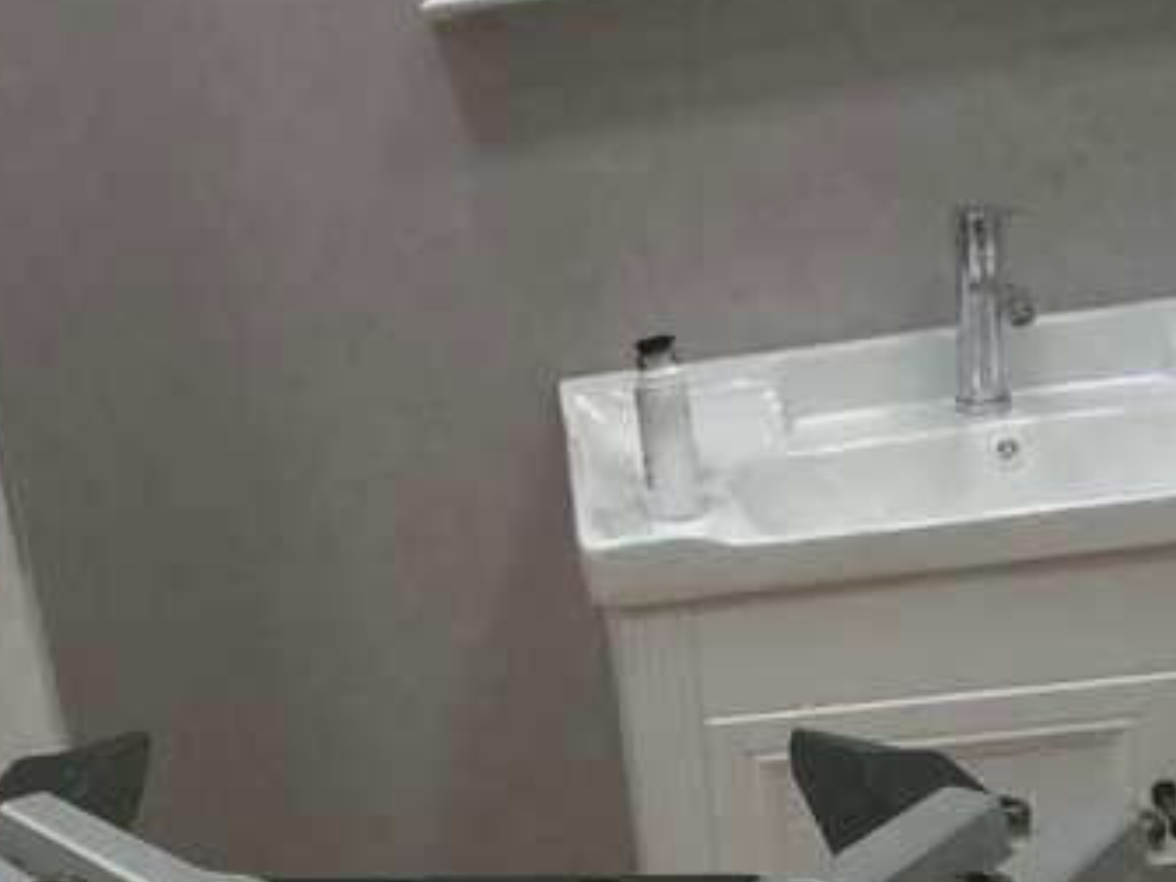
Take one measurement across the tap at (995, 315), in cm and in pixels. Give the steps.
True span ≈ 19.2 cm
Opposite edges: (995, 208), (995, 411)
Span in pixels = 411 - 208 = 203 px
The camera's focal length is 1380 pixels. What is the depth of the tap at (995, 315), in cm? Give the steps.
Depth = focal length * true span / span in pixels = 1380 * 19.2 / 203 = 130.5 cm
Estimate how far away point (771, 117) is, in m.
1.330
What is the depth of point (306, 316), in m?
1.416
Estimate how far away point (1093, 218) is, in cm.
132.9
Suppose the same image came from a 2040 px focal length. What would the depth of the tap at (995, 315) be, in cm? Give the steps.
Depth = focal length * true span / span in pixels = 2040 * 19.2 / 203 = 192.9 cm
